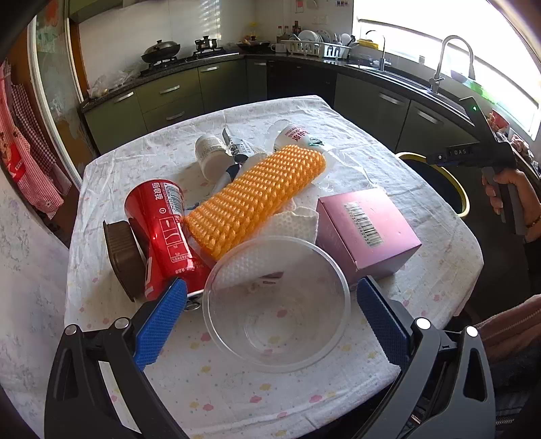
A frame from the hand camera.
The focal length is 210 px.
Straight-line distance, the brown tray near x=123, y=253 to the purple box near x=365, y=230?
7.9 inches
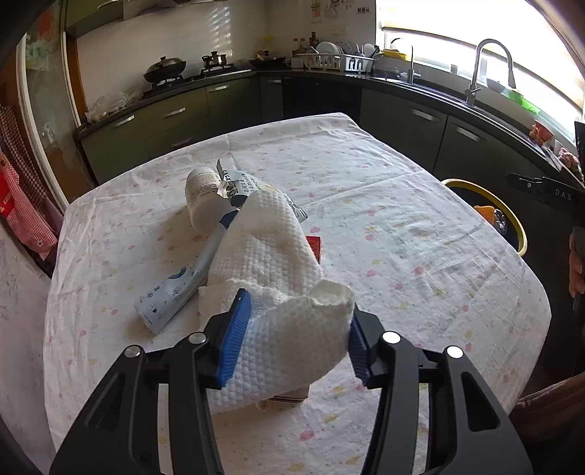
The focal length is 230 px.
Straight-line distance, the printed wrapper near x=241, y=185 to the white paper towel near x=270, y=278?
3.5 inches
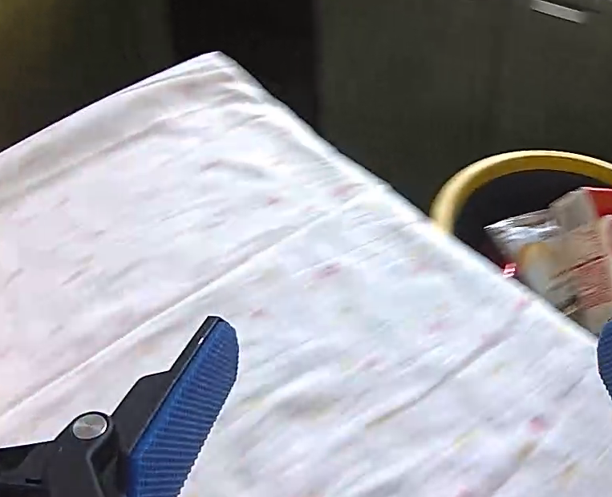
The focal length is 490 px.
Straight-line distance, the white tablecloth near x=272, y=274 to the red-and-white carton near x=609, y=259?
9.6 inches
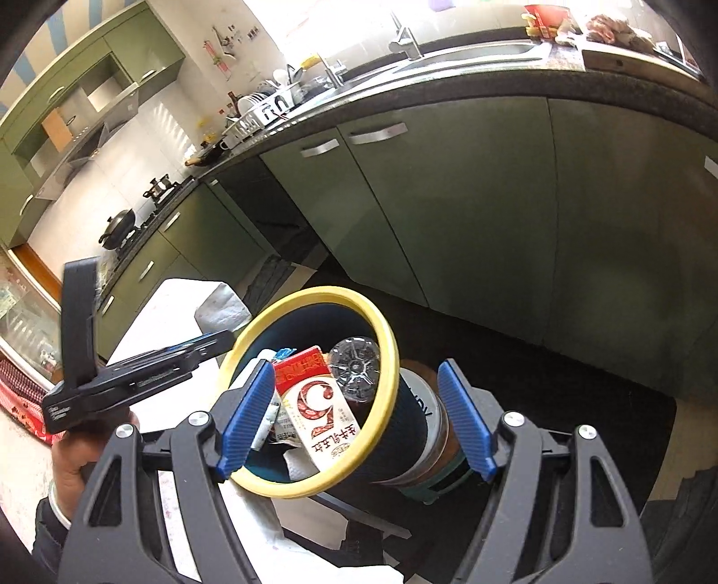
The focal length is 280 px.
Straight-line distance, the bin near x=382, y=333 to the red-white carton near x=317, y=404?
3.3 inches
